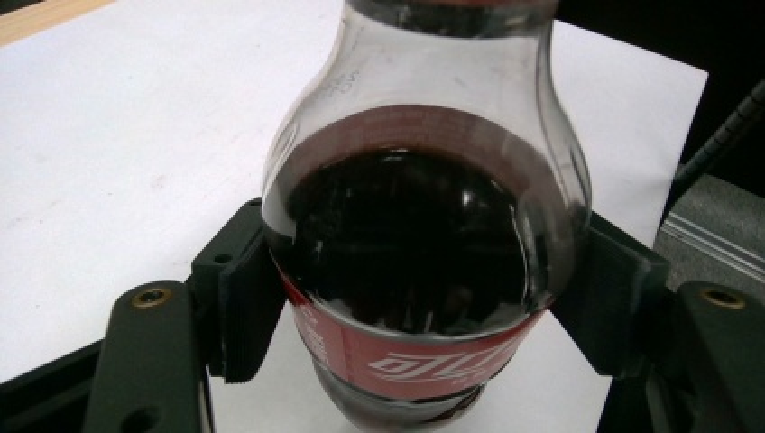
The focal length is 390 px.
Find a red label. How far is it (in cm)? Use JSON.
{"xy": [405, 370], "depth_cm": 7.9}
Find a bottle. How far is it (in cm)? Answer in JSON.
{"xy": [426, 183], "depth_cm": 6.5}
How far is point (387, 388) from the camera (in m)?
0.087
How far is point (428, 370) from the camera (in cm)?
7.9
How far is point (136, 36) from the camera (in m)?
0.340
